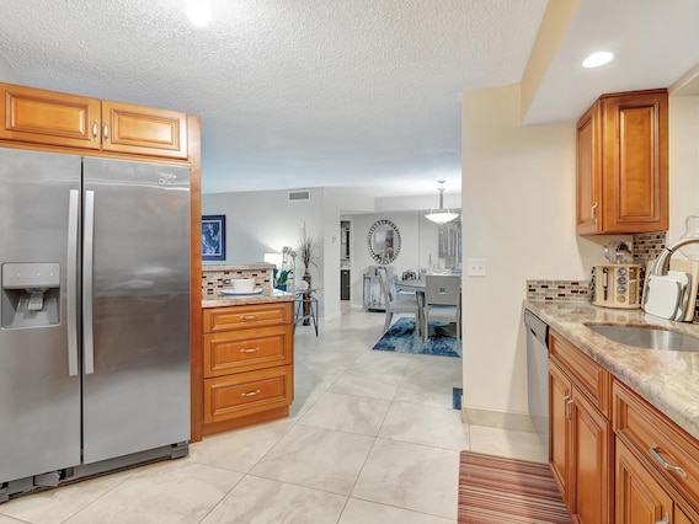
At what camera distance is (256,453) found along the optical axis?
2082 mm

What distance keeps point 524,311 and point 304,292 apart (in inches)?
139

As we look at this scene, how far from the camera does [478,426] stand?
2375mm

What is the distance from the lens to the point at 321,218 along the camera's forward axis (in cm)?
593

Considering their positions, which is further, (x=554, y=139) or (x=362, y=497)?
(x=554, y=139)

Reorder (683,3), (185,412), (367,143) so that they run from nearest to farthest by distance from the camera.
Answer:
1. (683,3)
2. (185,412)
3. (367,143)

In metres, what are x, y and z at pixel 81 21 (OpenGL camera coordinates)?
(-1.35, 1.21, -1.74)

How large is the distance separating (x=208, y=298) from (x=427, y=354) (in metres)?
2.63

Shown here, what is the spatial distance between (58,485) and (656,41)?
3480 millimetres

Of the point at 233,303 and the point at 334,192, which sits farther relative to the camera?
the point at 334,192

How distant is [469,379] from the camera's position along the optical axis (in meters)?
2.41

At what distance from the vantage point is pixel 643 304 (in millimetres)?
1865

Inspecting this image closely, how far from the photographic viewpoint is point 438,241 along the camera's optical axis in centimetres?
735

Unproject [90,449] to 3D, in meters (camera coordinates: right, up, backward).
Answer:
(-1.36, -0.99, -1.82)

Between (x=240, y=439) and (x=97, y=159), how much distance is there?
186 cm

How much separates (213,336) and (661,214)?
8.88ft

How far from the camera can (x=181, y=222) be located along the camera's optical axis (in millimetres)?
2006

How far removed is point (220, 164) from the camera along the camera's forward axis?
4.41 m

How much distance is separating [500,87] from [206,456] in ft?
10.00

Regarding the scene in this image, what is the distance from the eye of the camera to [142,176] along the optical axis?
1905 mm

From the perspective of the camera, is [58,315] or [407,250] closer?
[58,315]

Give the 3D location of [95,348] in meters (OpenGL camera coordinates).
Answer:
(-1.33, -0.46, -1.81)

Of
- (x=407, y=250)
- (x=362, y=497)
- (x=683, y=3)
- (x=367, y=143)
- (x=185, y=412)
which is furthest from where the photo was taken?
(x=407, y=250)
